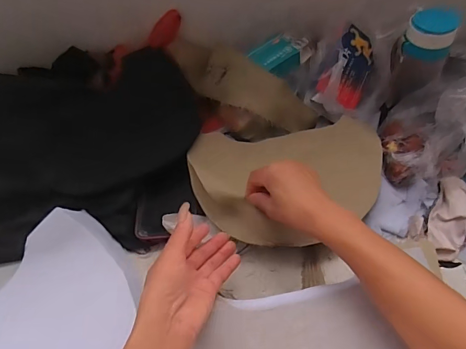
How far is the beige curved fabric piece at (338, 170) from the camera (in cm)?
49.1
